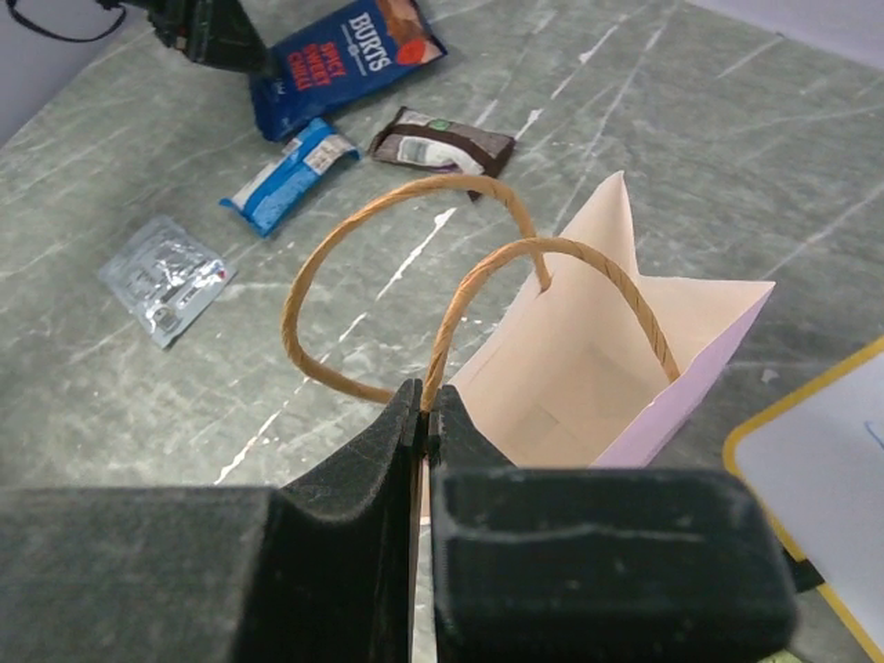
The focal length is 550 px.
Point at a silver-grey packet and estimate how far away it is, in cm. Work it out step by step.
Position in the image: (163, 275)
Edge pixels: (130, 312), (199, 243)
Span in pixels = sqrt((199 - 130)^2 + (312 - 243)^2) = 98 px
True span: about 8.7 cm
Depth = focal length * true span / span in pixels = 550 * 8.7 / 98 = 48.8 cm
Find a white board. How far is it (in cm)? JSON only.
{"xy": [808, 455], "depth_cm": 28.5}
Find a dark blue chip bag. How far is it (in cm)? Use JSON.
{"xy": [373, 42], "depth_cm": 51.7}
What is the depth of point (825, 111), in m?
0.404
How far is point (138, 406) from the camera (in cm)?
44.9
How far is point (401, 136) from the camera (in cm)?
46.2
